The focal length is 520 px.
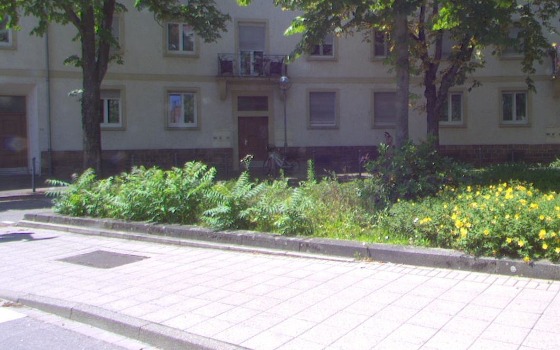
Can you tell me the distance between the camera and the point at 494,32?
865 centimetres

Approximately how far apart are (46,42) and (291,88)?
9.93m

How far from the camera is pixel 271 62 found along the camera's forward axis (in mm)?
23471

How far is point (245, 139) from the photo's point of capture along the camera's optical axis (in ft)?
78.4

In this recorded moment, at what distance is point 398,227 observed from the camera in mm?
6232

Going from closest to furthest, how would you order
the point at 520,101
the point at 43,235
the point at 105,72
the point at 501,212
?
1. the point at 501,212
2. the point at 43,235
3. the point at 105,72
4. the point at 520,101

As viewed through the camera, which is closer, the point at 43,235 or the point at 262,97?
the point at 43,235

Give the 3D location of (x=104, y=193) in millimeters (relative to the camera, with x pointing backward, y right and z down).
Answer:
(-10138, -3172, 316)

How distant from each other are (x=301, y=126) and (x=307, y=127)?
285 mm

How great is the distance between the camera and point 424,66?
64.5ft

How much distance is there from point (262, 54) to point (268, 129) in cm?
333

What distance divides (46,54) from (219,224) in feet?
56.3

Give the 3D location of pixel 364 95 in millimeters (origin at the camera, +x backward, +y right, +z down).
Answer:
(-23736, 3965, -3567)

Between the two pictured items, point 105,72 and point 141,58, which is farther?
point 141,58

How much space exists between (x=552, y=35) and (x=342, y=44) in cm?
970

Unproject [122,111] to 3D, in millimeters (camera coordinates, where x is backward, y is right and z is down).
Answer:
(-22874, -6502, -2587)

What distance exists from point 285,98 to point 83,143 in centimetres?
843

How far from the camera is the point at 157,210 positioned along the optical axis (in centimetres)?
897

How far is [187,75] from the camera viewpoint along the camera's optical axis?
76.0ft

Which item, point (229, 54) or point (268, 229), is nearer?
point (268, 229)

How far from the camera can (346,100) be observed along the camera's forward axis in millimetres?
23772

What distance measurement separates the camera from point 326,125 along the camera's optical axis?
2406cm

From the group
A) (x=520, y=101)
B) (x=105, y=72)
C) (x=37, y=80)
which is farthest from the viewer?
(x=520, y=101)
